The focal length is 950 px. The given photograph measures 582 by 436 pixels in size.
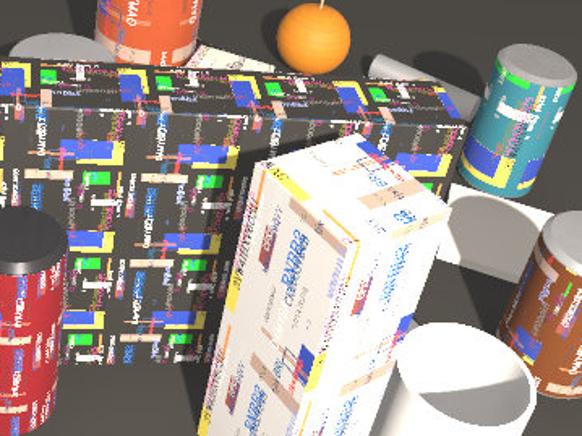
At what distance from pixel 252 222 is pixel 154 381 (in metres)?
0.179

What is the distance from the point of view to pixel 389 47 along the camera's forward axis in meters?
1.033

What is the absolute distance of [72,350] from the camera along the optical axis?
0.594m

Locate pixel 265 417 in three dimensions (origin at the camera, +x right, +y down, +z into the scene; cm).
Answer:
(-1.4, 10.5, 51.5)

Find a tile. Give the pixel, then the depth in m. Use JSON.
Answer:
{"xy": [490, 232], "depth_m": 0.789}

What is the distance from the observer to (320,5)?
36.17 inches

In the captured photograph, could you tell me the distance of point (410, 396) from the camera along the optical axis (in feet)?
1.682

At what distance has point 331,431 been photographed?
52.8 centimetres

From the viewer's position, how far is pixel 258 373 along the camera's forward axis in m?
0.508

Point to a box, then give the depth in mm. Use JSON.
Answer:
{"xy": [315, 316], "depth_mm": 454}

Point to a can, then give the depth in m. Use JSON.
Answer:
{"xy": [516, 120], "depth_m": 0.793}

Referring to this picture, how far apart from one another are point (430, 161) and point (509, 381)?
13.2 cm

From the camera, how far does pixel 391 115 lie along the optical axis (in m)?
0.538

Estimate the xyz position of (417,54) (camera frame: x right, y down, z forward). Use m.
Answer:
(0.137, -0.178, 1.034)

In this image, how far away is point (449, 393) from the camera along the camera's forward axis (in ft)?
1.936
